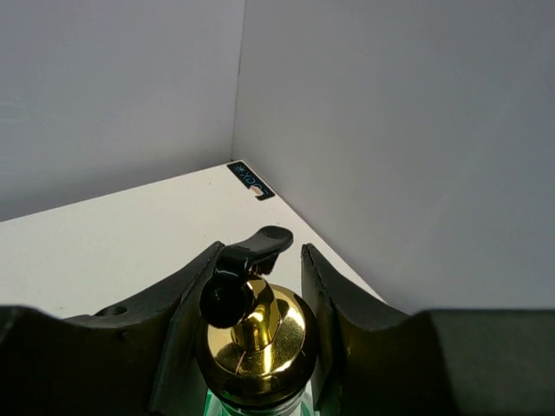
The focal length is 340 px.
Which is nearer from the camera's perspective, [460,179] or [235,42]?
[460,179]

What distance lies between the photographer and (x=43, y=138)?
0.443m

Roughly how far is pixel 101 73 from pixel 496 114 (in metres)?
0.461

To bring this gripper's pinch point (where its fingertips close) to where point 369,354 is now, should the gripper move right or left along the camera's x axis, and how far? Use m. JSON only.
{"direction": "right", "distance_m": 0.019}

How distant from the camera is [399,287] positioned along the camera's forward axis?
462mm

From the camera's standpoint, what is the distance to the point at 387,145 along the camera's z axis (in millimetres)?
411

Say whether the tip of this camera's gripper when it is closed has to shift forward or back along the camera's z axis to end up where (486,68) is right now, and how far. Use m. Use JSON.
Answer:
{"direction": "forward", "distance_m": 0.160}

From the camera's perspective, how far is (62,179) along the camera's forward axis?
49.2 centimetres

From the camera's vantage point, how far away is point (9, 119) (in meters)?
0.407

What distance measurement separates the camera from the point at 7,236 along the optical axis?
1.388 ft

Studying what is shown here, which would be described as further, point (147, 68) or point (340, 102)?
point (147, 68)

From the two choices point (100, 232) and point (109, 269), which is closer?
point (109, 269)

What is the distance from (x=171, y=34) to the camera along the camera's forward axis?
462 mm

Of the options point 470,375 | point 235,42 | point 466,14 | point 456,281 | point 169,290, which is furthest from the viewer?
point 235,42

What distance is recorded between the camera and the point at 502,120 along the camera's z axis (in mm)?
314

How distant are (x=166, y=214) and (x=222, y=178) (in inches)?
4.99

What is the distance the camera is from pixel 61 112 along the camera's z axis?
0.438m

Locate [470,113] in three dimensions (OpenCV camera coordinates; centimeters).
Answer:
(19.0, -9.9, 33.2)

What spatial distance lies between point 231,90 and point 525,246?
0.474 meters

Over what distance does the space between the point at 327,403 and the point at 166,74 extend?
1.677ft

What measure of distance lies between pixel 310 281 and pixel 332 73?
1.266 ft

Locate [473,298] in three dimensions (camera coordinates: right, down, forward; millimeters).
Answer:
(227, 100, 392)

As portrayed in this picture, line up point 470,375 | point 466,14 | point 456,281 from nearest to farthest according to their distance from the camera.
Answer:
point 470,375 < point 466,14 < point 456,281

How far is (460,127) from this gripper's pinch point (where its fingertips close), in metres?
0.292

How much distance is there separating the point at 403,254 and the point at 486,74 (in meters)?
0.227

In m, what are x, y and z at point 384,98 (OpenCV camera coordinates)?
(0.124, -0.134, 0.394)

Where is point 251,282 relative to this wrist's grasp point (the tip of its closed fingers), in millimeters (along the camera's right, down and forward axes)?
(-1, 2, -57)
